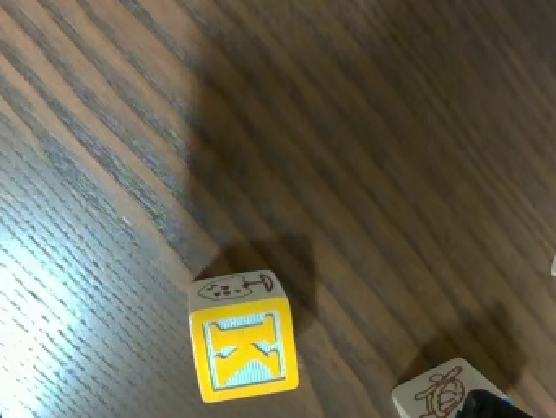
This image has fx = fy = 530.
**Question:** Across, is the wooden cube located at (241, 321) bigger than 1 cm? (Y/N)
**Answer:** Y

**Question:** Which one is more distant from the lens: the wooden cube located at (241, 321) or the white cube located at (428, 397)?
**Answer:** white cube

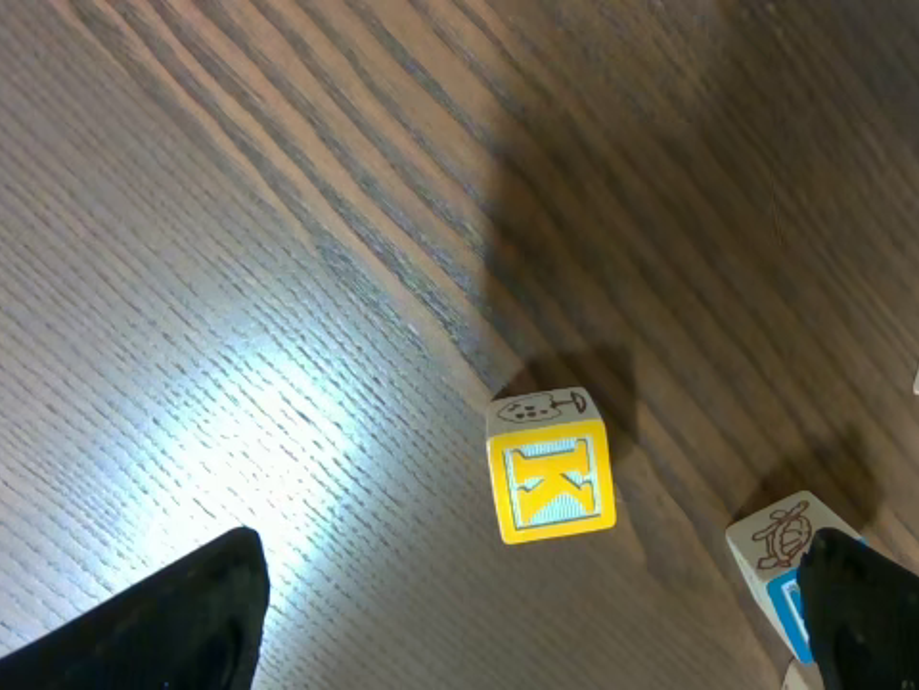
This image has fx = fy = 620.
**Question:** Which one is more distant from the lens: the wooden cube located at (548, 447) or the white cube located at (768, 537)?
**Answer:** white cube

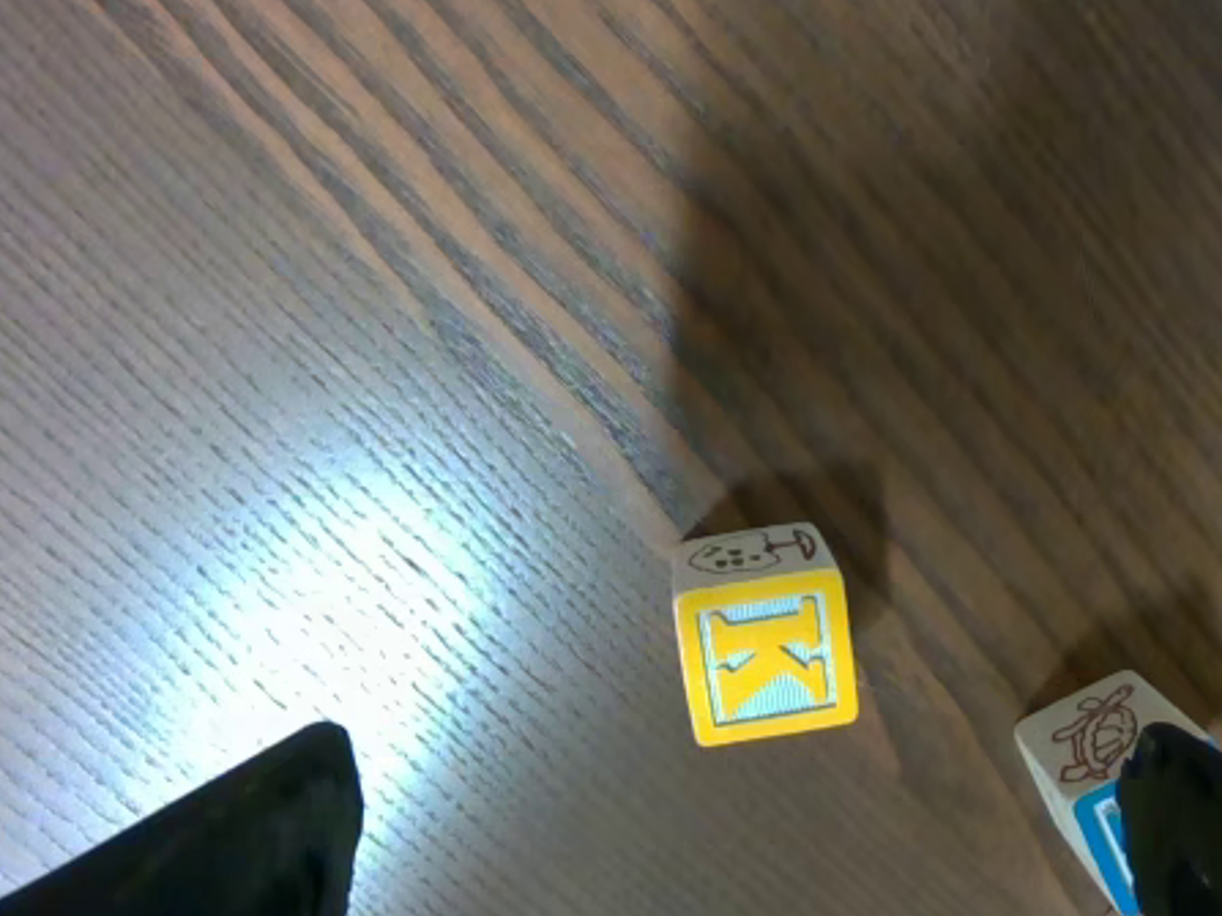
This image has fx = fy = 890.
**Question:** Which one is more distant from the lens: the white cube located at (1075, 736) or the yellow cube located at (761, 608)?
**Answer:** white cube

